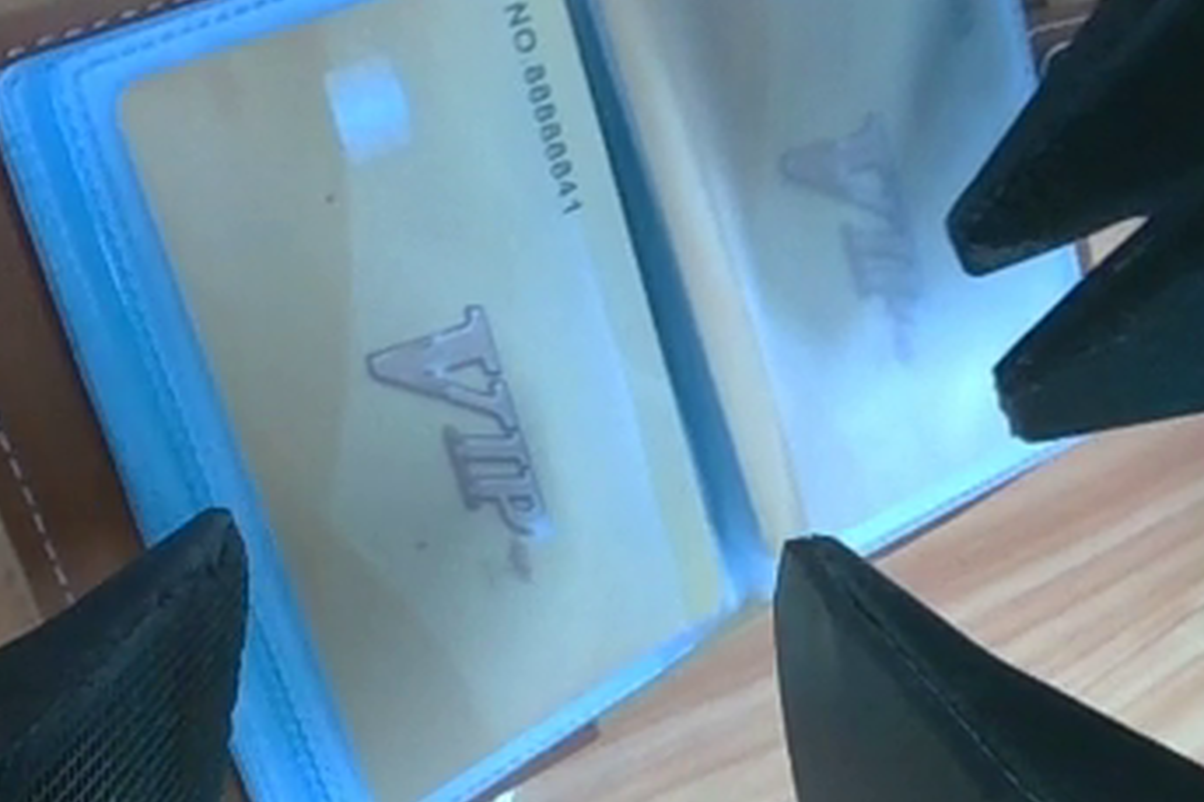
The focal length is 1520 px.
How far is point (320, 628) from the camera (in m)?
0.16
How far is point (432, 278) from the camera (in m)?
0.17
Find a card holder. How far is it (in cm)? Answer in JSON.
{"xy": [488, 194], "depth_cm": 16.8}
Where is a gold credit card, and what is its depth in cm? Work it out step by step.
Location: (365, 152)
Edges: (325, 14), (566, 702)
Apparent size = √((566 − 325)² + (702 − 14)²) = 729 px
Actual size ≈ 8.3 cm
Distance from the camera = focal length × actual size / apparent size = 1520 × 8.3 / 729 = 17.3 cm
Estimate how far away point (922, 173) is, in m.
0.20
